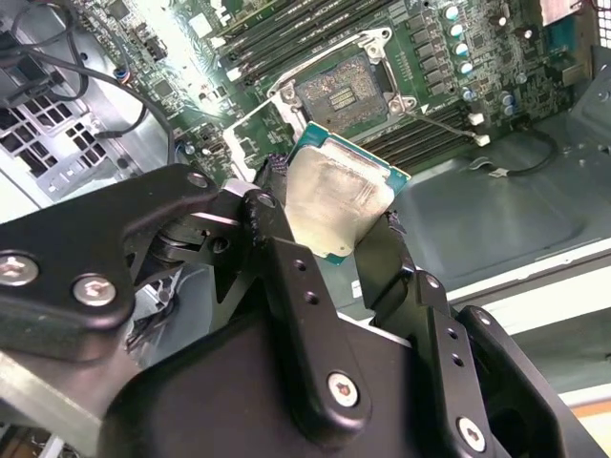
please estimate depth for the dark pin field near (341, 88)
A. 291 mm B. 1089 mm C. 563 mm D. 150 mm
A

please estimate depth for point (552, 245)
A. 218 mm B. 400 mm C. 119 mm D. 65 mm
A

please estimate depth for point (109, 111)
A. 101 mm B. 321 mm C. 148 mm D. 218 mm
B

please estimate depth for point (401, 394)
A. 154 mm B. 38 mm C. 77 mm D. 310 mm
C

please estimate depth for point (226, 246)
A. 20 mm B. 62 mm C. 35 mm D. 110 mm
D

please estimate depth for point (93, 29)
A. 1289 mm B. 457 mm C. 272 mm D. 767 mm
C

